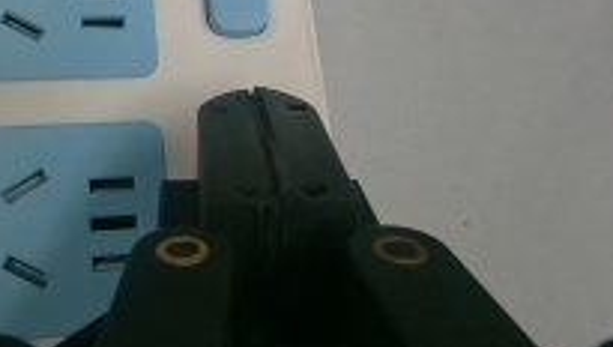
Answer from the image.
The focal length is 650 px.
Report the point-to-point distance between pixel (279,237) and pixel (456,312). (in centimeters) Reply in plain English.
Roughly 2 centimetres.
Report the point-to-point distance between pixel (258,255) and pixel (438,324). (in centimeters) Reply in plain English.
Roughly 2 centimetres.
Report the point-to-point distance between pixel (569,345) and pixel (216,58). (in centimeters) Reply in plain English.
Roughly 10 centimetres.
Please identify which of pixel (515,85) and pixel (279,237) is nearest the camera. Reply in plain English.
Pixel (279,237) is closest.
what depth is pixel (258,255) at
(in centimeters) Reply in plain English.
8 centimetres.
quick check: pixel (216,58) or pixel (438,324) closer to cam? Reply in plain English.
The closer one is pixel (438,324).
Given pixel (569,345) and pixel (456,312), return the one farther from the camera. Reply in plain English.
Pixel (569,345) sits farther back.
